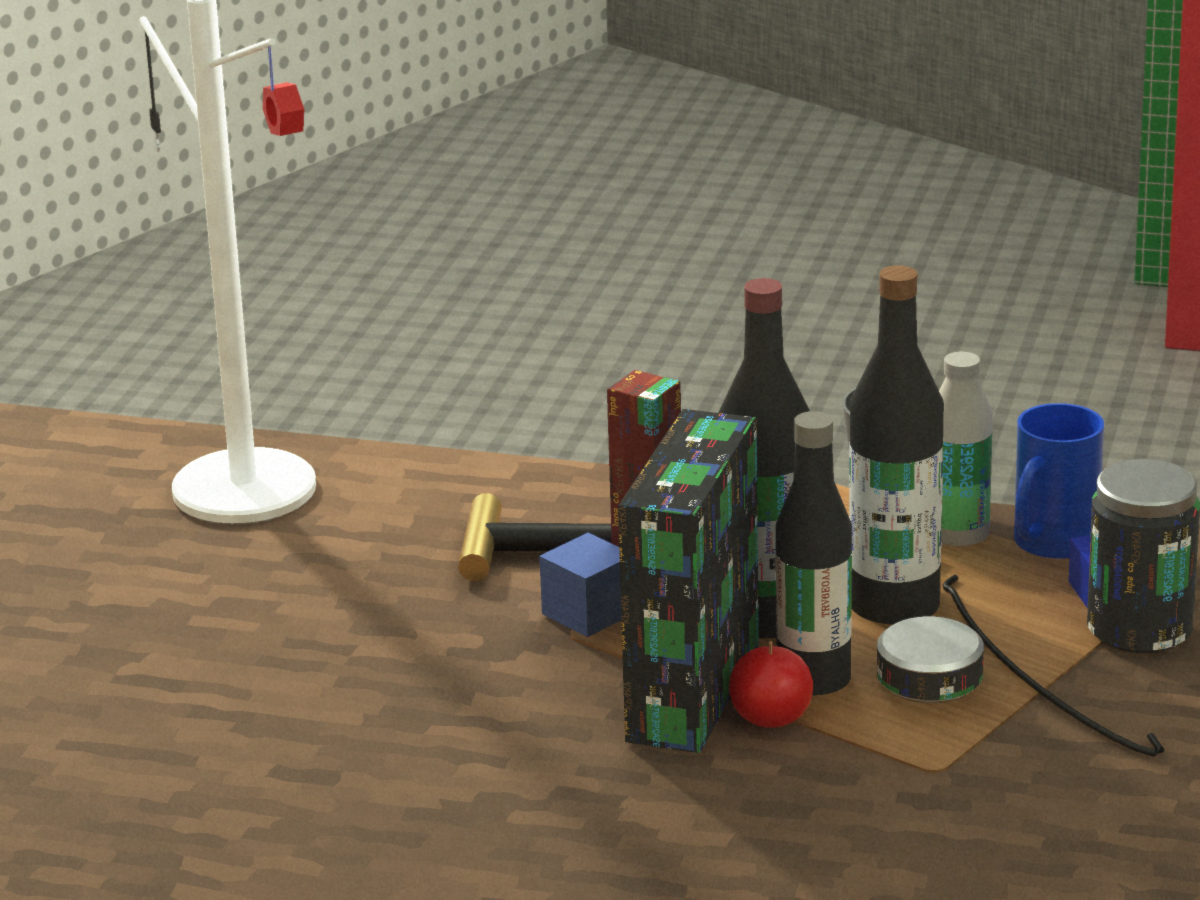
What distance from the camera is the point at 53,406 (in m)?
5.27

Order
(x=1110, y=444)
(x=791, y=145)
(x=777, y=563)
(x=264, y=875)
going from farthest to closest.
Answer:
(x=791, y=145), (x=1110, y=444), (x=777, y=563), (x=264, y=875)

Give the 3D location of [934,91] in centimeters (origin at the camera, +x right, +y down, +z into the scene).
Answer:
(60.7, -65.1, 611.0)

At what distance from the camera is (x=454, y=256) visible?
18.833ft

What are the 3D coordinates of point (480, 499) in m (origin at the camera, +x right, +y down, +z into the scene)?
(-0.105, 0.043, 2.946)

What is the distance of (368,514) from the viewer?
298.8 centimetres

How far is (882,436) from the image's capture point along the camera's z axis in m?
2.71

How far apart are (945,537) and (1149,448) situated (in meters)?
2.20

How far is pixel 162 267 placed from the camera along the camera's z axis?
5735 millimetres

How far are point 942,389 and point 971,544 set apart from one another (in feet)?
0.47

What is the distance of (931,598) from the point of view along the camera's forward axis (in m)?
2.79

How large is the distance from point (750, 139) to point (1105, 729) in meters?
3.64

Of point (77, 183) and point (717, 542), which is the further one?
point (77, 183)

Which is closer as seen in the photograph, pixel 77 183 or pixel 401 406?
pixel 401 406

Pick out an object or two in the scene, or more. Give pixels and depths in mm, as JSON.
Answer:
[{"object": "block", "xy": [582, 584], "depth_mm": 2760}, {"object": "can", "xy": [930, 659], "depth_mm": 2664}]

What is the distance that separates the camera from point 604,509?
2983mm

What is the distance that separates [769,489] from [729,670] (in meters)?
0.15

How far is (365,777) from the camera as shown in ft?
8.54
